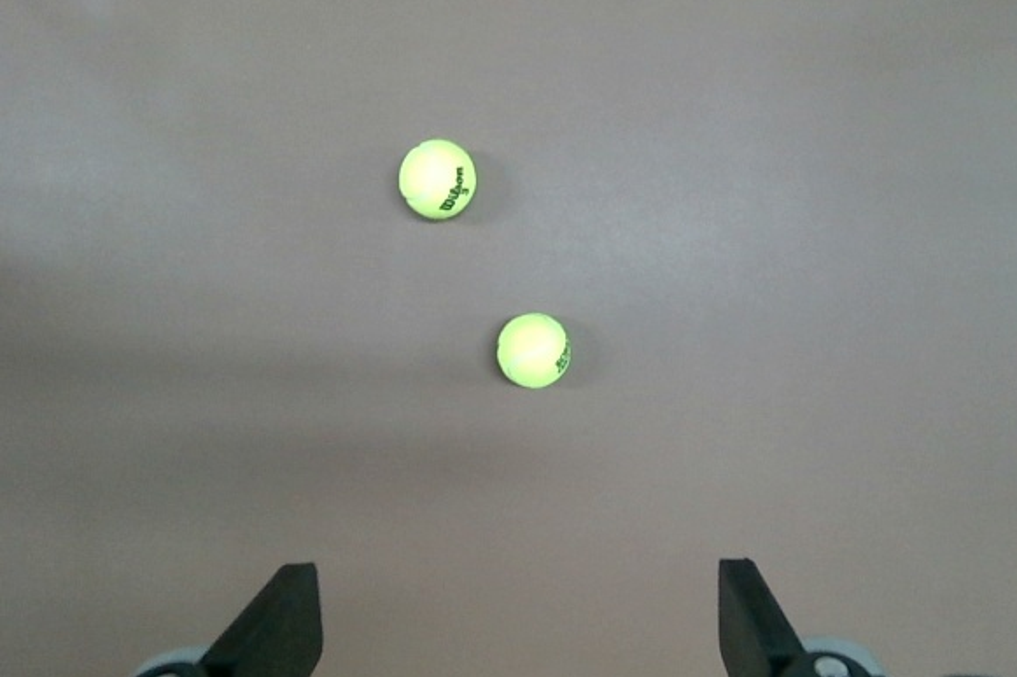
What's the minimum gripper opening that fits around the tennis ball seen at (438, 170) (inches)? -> Approximately 2.6 in
